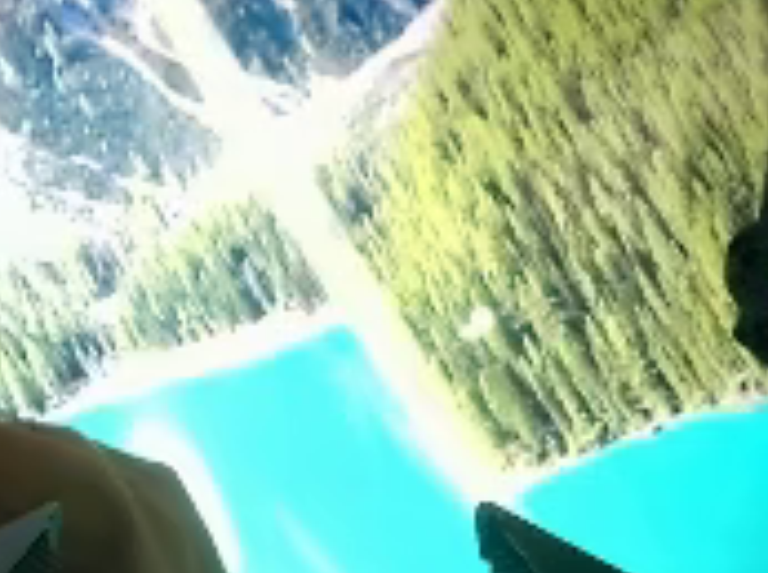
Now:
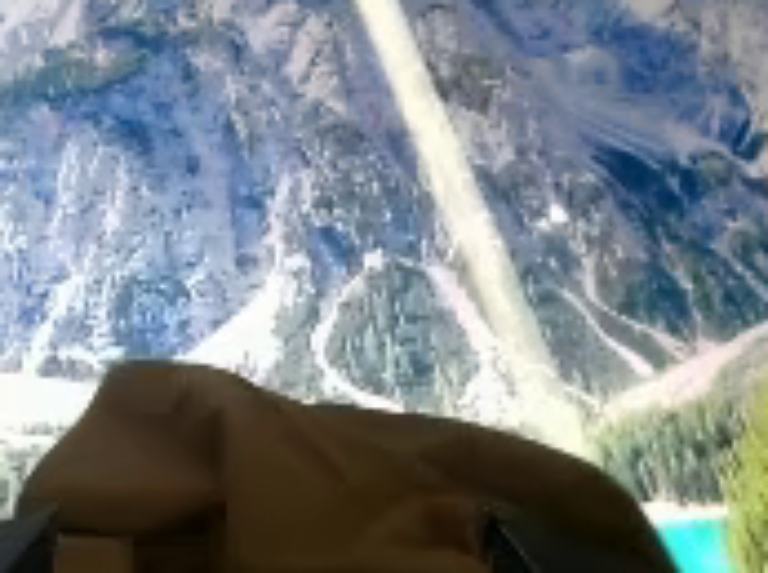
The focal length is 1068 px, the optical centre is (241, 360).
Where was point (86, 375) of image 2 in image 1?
out of view
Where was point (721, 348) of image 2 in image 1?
[343, 85]
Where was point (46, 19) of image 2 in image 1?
out of view
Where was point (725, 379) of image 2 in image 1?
[352, 126]
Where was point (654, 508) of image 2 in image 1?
[268, 326]
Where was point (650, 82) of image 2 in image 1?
out of view
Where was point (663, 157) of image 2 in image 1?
out of view
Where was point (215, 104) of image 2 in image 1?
out of view
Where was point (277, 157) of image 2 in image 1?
out of view
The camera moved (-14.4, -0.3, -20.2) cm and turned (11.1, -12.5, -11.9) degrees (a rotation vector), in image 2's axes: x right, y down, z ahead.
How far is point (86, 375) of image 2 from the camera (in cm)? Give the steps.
In image 1: out of view, so can't triangulate
Estimated depth ~ 53.7 cm
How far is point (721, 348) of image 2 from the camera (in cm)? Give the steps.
In image 1: (343, 85)
Lens distortion: small
With the camera's turn undone = (343, 85) rotated by (-11.1, 12.5, 11.9) degrees = (615, 341)
Shift in x = 615 - 721 = -106 px
Pixels from centre = 615 - 241 = 374 px
Depth = (focal length * move right - pixels from centre * move ahead) / shift = (1068 * (-14.4) - 374 * (-20.2)) / (-106) = (-15379.2 - (-7554.8)) / (-106) = -7824.4 / (-106) = 73.8 cm
